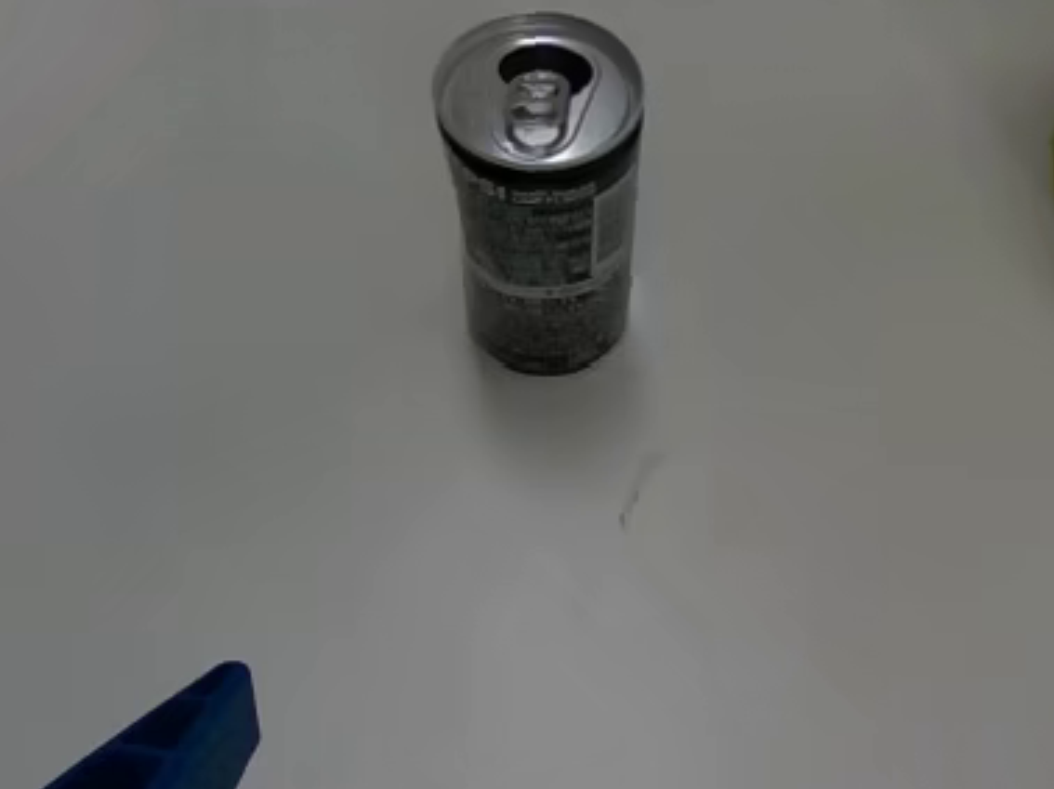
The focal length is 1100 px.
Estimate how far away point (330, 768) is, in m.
0.279
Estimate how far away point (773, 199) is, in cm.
38.9
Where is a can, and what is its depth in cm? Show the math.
Position in the image: (542, 190)
Opposite edges: (455, 195), (637, 195)
Apparent size = 637 - 455 = 182 px
Actual size ≈ 4.7 cm
Distance = focal length * actual size / apparent size = 1100 * 4.7 / 182 = 28.4 cm
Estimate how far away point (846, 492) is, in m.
0.334
